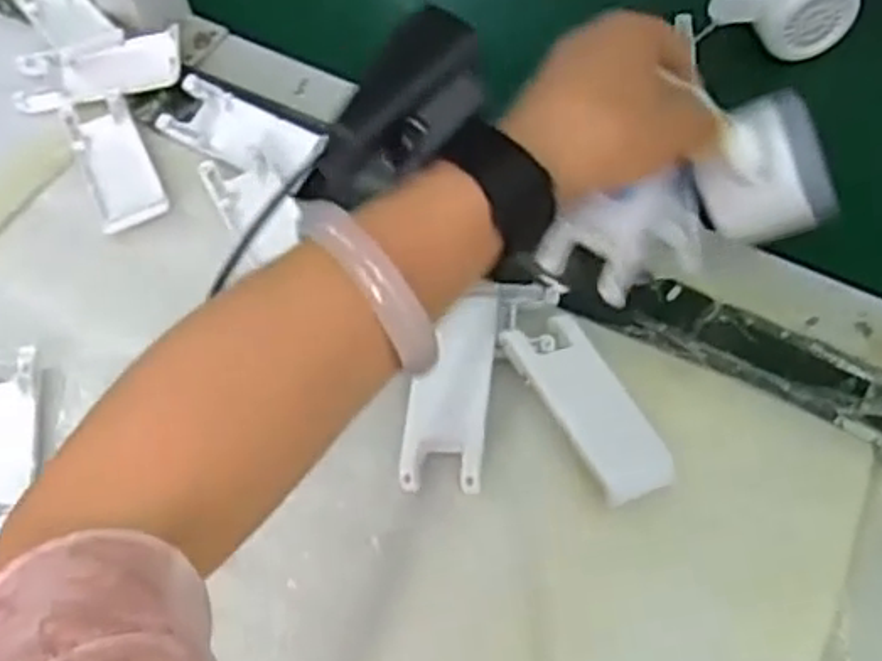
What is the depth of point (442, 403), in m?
0.47
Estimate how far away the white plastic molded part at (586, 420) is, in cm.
46.8
